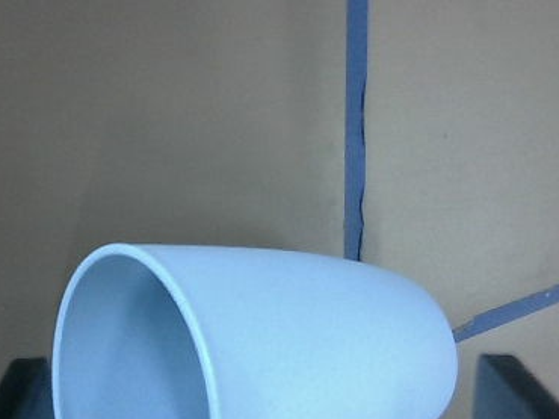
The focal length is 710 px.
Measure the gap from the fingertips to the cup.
0.9 cm
